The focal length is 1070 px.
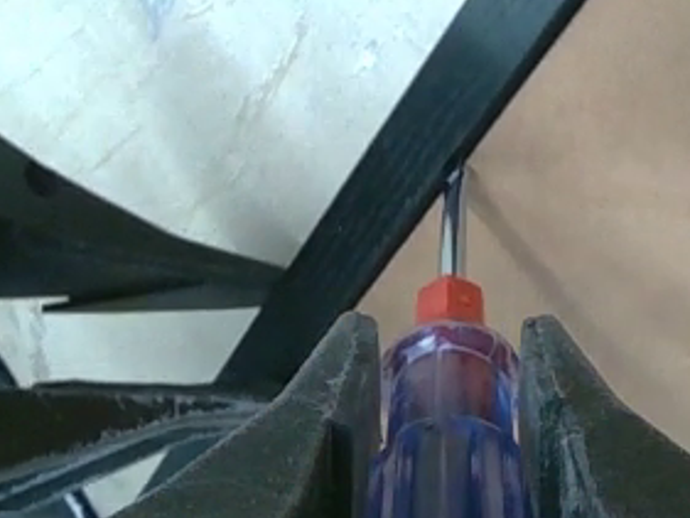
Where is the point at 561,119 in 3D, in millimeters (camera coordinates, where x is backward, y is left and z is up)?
(-209, -43, 28)

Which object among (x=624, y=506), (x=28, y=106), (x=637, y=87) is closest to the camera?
(x=624, y=506)

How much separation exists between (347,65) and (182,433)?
0.323 feet

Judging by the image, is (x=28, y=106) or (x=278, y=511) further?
(x=28, y=106)

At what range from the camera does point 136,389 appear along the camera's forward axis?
241mm

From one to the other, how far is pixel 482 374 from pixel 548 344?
1.1 cm

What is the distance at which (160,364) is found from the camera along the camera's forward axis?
355 millimetres

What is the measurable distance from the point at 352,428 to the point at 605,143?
11.8 centimetres

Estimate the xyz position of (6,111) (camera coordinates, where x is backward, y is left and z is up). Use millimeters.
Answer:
(-391, 119, 53)

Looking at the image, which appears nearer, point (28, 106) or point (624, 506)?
point (624, 506)

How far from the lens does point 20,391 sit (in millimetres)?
216

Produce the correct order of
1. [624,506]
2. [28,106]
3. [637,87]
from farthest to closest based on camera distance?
[28,106] > [637,87] > [624,506]

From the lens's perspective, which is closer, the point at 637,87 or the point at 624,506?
the point at 624,506

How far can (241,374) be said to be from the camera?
296 mm

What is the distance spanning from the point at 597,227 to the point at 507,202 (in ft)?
0.07

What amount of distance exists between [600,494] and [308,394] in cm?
3.8

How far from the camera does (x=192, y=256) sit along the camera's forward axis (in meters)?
0.26

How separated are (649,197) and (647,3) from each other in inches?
1.44

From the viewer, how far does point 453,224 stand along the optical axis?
0.748ft

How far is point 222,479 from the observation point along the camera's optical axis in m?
0.09

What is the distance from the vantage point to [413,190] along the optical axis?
23.6 cm

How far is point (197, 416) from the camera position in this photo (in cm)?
24.9

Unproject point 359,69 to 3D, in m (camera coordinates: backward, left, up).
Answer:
(-0.268, -0.004, 0.048)
